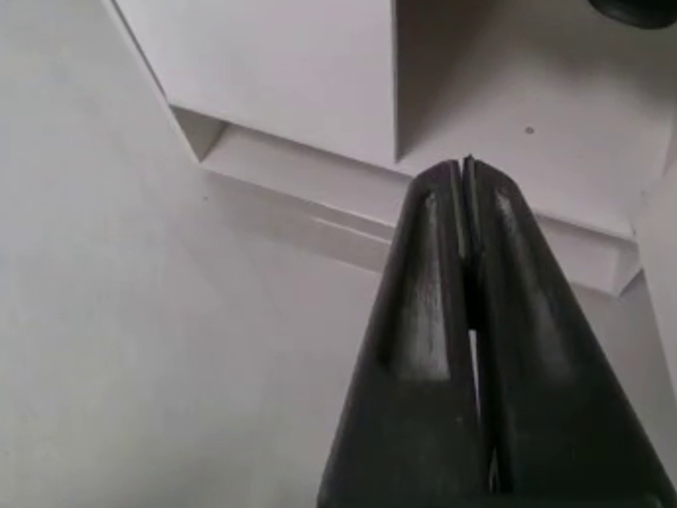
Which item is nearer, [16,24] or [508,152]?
[508,152]

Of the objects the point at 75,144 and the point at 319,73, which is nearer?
the point at 319,73

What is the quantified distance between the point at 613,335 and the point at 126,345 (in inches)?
23.32

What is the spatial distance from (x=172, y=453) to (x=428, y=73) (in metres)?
0.528

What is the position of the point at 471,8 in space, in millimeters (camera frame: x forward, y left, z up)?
(763, -163, 300)

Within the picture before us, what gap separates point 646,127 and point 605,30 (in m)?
0.138

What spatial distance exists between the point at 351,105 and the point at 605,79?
1.032ft

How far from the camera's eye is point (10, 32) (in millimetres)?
1033

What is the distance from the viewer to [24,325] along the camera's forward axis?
33.73 inches

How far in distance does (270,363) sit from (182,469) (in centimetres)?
15.0

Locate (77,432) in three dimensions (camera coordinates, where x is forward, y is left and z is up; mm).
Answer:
(803, 297, -205)

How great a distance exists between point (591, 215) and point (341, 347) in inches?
13.17

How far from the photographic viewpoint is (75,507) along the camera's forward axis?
0.773m

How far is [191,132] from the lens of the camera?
2.688ft

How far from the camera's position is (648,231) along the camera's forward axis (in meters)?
0.602

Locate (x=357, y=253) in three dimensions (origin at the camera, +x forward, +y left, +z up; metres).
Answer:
(0.844, -0.027, 0.002)

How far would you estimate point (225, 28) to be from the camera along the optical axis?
59.1 centimetres

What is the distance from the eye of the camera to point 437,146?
0.703 metres

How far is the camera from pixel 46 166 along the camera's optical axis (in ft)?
3.076

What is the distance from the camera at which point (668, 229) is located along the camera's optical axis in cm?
55.6
